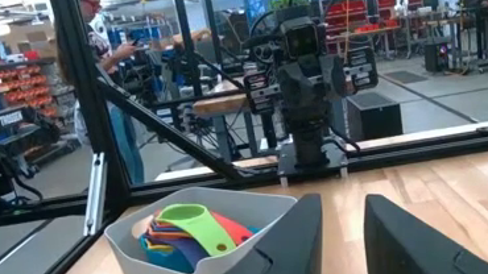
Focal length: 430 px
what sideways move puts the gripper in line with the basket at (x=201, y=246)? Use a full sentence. The left-right offset of the basket at (x=201, y=246) with respect to the end effector is 10.8 cm left.
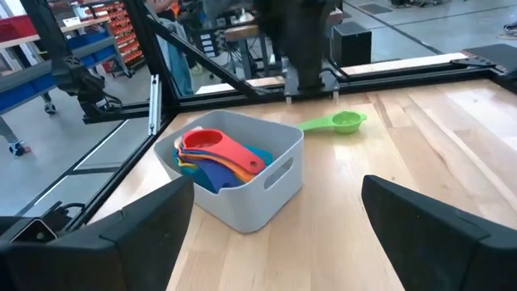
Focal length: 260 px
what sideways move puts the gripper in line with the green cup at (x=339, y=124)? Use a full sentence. The left-right offset of the green cup at (x=339, y=124) with respect to the end effector is 13.6 cm right.
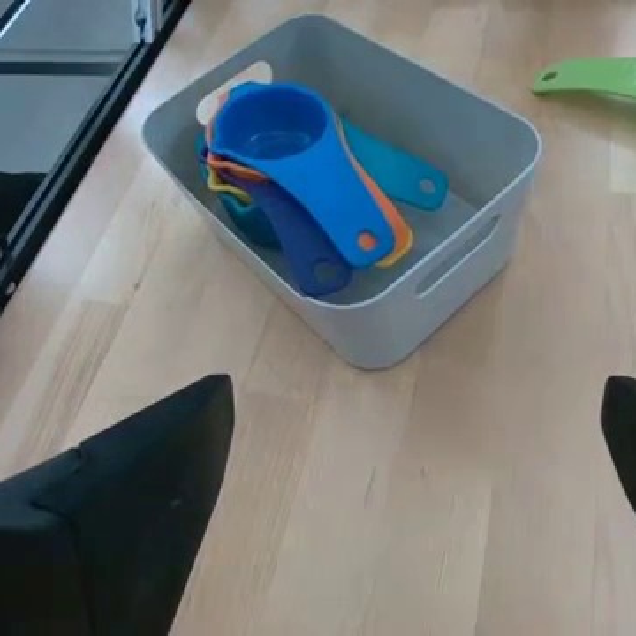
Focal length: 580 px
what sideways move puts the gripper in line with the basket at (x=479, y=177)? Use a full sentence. The left-right offset of the basket at (x=479, y=177) with respect to the end effector is 5.6 cm right.
